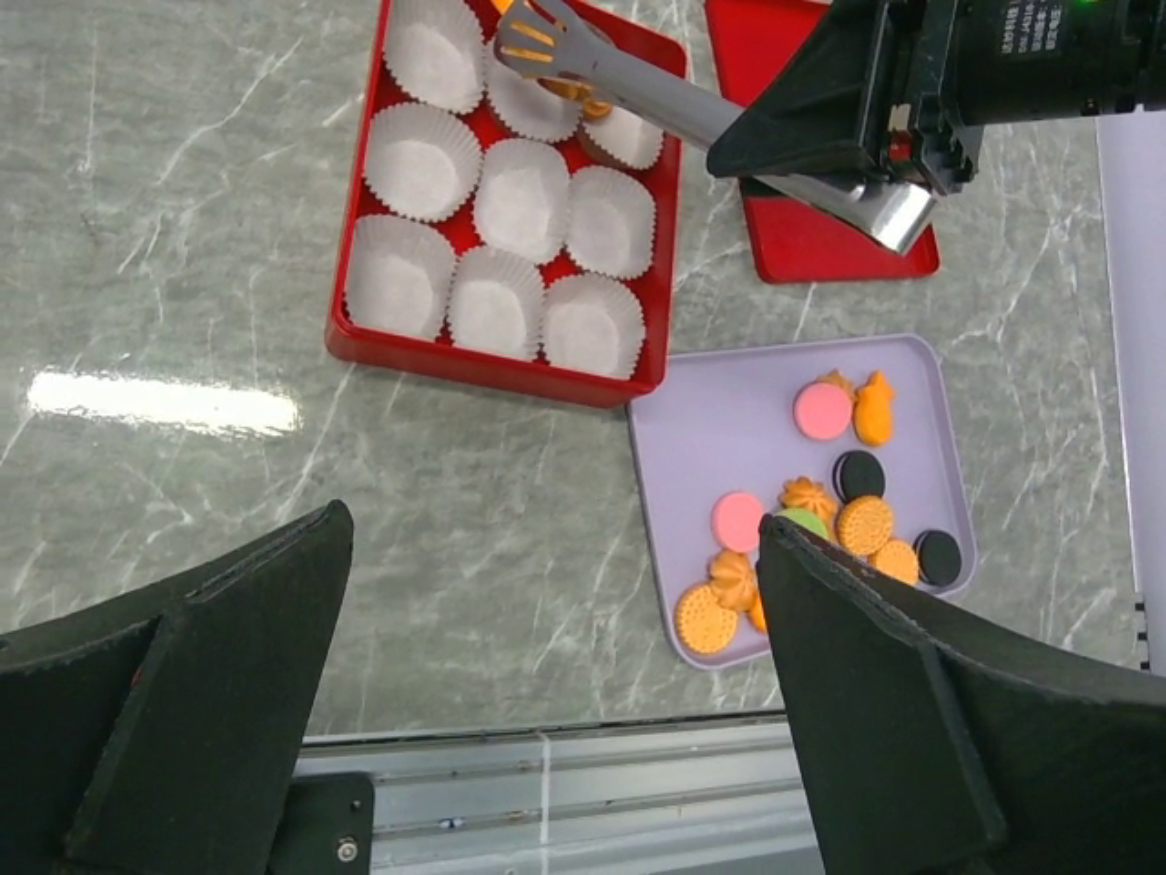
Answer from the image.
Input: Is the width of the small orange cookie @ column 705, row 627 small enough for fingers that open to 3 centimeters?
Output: no
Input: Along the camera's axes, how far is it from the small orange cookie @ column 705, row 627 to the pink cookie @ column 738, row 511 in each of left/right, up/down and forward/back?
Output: right by 2.9 centimeters, then up by 7.7 centimeters, then forward by 3.0 centimeters
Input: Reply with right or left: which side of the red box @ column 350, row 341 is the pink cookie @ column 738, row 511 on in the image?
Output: right
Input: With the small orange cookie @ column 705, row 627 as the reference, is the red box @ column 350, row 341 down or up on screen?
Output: up
